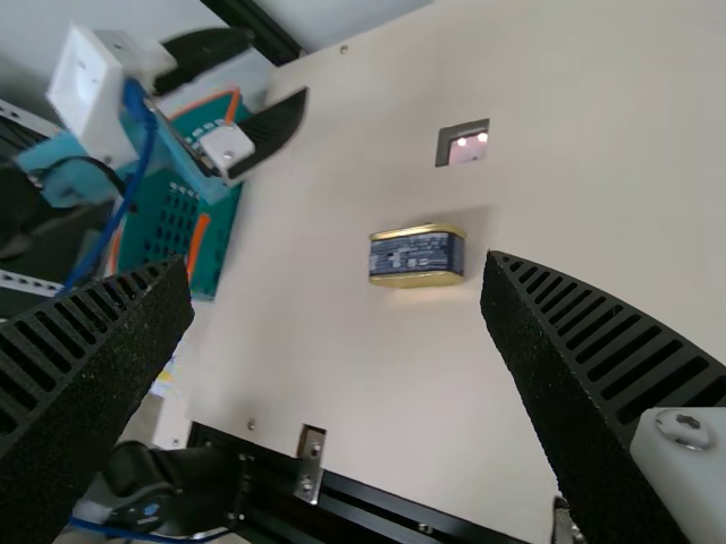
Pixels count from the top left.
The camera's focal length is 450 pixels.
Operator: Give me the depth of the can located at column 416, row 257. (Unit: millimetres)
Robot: 434 mm.
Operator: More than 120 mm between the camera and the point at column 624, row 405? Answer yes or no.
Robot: No
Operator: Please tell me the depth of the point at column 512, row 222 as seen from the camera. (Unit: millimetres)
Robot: Somewhere near 439 mm.
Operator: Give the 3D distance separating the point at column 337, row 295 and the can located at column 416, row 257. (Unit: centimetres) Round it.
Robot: Approximately 15 cm.
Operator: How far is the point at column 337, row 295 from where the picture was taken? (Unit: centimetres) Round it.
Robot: Its depth is about 55 cm.
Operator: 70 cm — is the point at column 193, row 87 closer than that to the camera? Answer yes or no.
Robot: No
